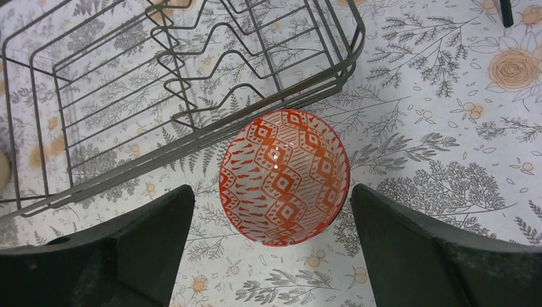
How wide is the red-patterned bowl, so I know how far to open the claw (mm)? Approximately 117 mm.
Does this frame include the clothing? No.
